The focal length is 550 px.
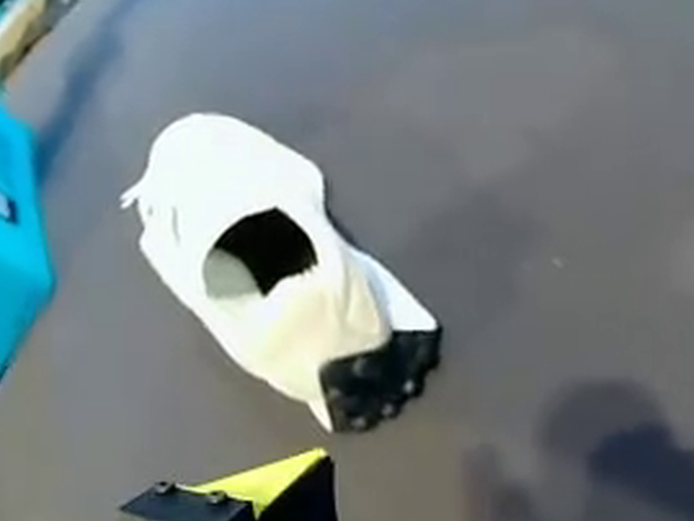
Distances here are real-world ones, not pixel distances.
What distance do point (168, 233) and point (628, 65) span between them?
32.3 centimetres

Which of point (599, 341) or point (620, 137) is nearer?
point (599, 341)

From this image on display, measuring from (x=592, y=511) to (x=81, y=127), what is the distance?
700 mm

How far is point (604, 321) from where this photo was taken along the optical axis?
27.7cm

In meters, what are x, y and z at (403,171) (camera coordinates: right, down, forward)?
(0.039, -0.062, 0.378)

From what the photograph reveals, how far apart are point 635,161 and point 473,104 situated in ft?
0.412

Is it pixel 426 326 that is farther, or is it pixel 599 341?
pixel 426 326

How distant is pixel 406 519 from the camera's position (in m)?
0.290

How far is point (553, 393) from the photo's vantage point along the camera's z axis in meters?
0.277

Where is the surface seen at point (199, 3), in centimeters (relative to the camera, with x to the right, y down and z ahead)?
(-20.9, -31.4, 62.9)

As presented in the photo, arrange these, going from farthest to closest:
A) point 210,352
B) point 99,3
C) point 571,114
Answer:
point 99,3 → point 210,352 → point 571,114

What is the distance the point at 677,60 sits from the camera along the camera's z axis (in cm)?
31.3

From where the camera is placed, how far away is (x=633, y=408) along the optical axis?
25.3 centimetres

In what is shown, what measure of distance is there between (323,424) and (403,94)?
0.810 ft

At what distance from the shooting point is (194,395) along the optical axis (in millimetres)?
395

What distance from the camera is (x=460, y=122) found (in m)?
0.373

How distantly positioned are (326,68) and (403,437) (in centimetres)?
31.3

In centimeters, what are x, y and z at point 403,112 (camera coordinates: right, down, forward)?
(3.9, -11.1, 40.1)

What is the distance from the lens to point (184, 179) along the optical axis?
327 millimetres

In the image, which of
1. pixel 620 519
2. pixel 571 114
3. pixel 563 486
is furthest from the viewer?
pixel 571 114

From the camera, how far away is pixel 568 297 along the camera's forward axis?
0.292 metres

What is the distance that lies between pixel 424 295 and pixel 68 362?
37.5 cm

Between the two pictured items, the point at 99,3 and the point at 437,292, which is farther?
the point at 99,3
